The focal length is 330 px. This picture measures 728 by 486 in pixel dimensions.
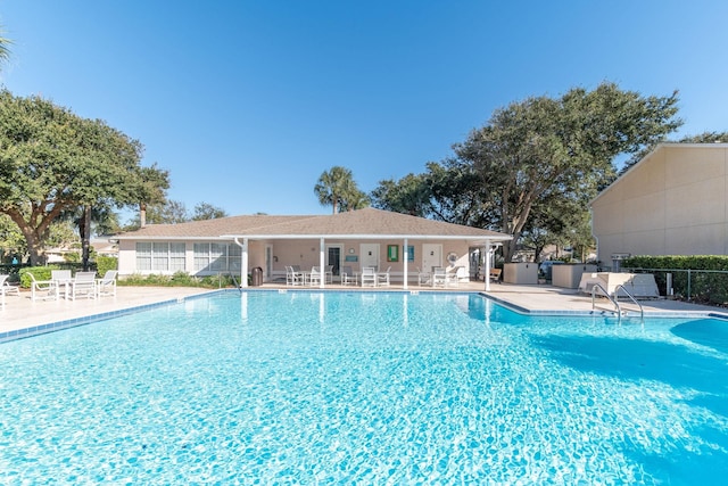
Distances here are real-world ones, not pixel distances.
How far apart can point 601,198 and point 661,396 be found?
737 inches

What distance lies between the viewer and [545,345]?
288 inches

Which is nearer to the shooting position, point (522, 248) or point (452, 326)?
point (452, 326)

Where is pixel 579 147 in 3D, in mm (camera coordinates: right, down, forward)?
(13090, -5803, 20281)

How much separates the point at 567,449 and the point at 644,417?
5.00ft

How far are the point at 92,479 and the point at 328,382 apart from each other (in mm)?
2879

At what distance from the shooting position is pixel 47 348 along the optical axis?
22.0 ft

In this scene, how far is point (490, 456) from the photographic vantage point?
3369 mm

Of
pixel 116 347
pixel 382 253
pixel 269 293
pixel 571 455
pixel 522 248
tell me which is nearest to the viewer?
pixel 571 455

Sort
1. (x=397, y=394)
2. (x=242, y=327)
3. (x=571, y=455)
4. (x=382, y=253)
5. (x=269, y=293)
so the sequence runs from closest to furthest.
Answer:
(x=571, y=455)
(x=397, y=394)
(x=242, y=327)
(x=269, y=293)
(x=382, y=253)

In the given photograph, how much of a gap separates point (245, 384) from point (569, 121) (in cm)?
2299

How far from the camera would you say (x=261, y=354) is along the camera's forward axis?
650 cm

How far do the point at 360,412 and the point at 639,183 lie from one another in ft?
63.9

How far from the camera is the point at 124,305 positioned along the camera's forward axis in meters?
10.4

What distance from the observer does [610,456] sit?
3369 millimetres

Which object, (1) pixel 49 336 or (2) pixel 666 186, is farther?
(2) pixel 666 186

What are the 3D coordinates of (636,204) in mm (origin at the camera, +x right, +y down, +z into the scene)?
(13893, -1972, 17031)

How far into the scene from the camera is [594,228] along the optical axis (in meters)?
20.7

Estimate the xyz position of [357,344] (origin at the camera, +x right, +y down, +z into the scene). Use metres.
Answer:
(-0.14, 2.21, 7.30)

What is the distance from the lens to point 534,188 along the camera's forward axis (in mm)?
22547

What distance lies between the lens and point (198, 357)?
6250mm

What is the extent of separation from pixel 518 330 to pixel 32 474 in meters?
8.95
